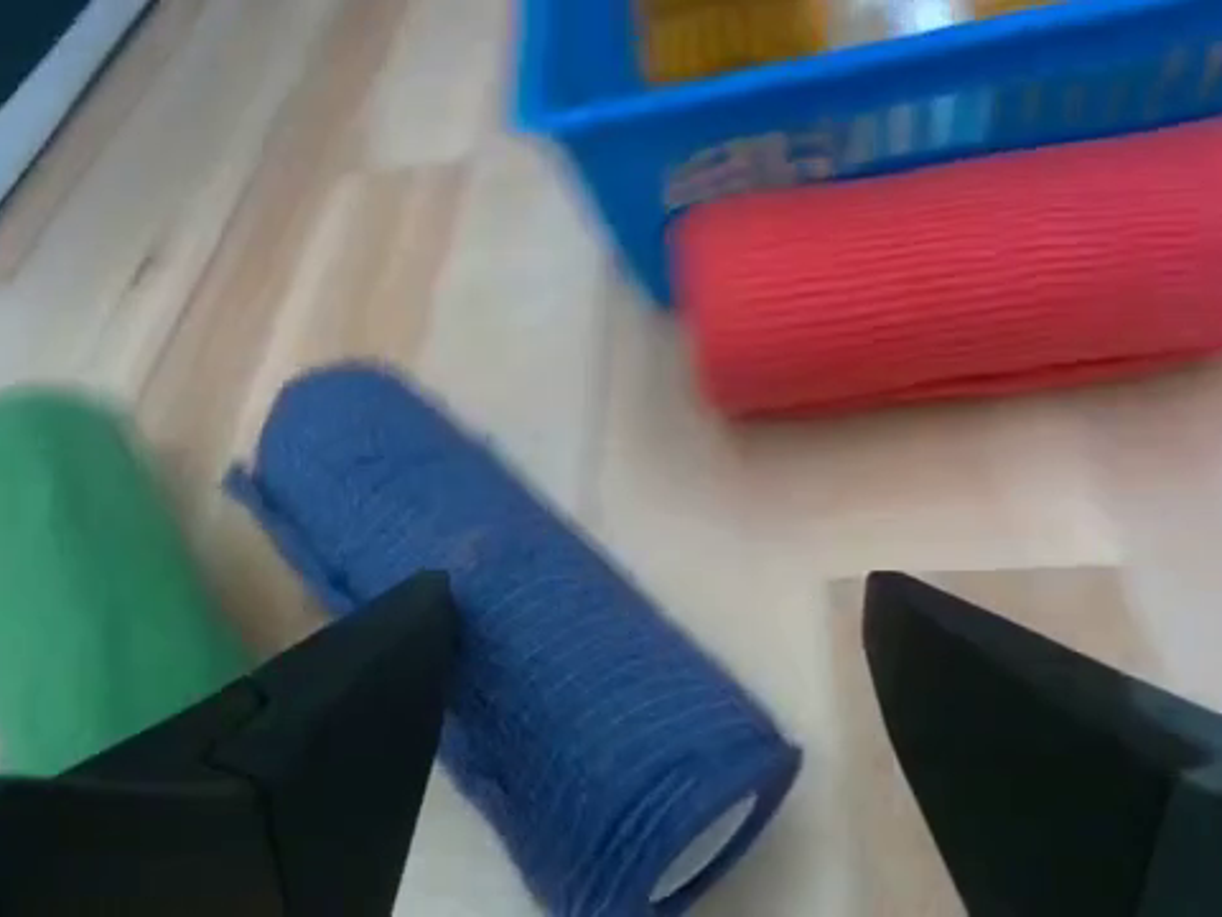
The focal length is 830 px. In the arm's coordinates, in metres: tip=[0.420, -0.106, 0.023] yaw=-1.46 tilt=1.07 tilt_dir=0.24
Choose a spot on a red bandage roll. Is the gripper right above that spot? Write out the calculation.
Red bandage roll: pixel (1083, 263)
Where the gripper would land: (672, 614)
Gap right in the image ≈ 0.069 m
Gap up in the image ≈ 0.052 m
Image right, in the arm's axes = (cos(yaw), sin(yaw)) = (cos(-1.46), sin(-1.46)) = (0.111, -0.994)
Image up, in the arm's axes = (-sin(yaw), cos(yaw)) = (0.994, 0.111)
Move = gap right · image right + gap up · image up = 0.069 · (0.111, -0.994) + 0.052 · (0.994, 0.111) = (0.059, -0.063) m
Goal = tip + move = (0.420, -0.106) + (0.059, -0.063) = (0.479, -0.169) m
Distance to move = √(0.059² + (-0.063)²) = 0.086 m
Lined up (within 0.02 m)? 0.086 ≥ 0.02, so no
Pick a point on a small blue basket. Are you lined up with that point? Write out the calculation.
Small blue basket: pixel (1088, 67)
Where the gripper would land: (672, 614)
Gap right in the image ≈ 0.075 m
Gap up in the image ≈ 0.075 m
Image right, in the arm's axes = (cos(yaw), sin(yaw)) = (cos(-1.46), sin(-1.46)) = (0.111, -0.994)
Image up, in the arm's axes = (-sin(yaw), cos(yaw)) = (0.994, 0.111)
Move = gap right · image right + gap up · image up = 0.075 · (0.111, -0.994) + 0.075 · (0.994, 0.111) = (0.083, -0.066) m
Goal = tip + move = (0.420, -0.106) + (0.083, -0.066) = (0.503, -0.172) m
Distance to move = √(0.083² + (-0.066)²) = 0.106 m
Lined up (within 0.02 m)? 0.106 ≥ 0.02, so no
